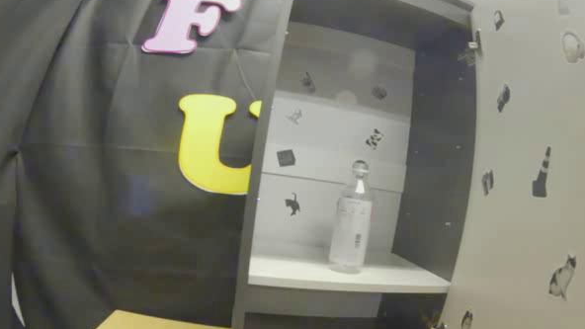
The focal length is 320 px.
> checking depth order, the point at x=423, y=318 or the point at x=190, y=326 nearer the camera?
point at x=423, y=318
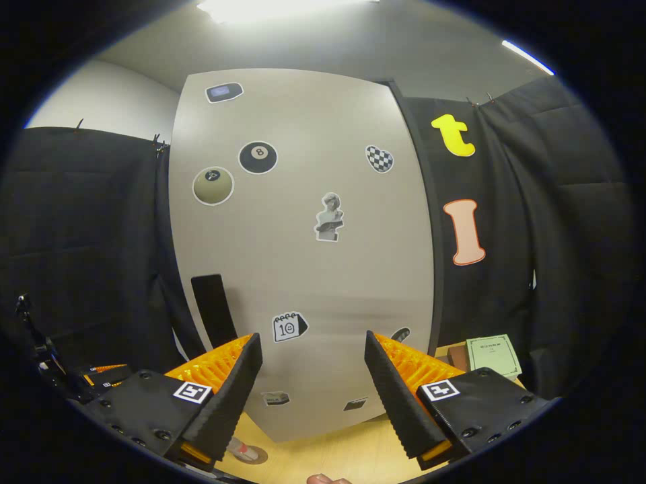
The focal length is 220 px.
> checking depth order, the point at x=462, y=140 or the point at x=378, y=154 nearer the camera?
point at x=378, y=154
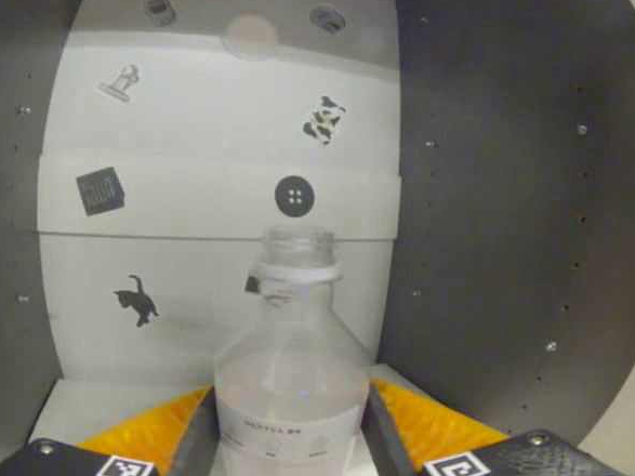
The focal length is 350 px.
> checking depth order, the point at x=367, y=98 or the point at x=484, y=163 nearer the camera?
point at x=484, y=163
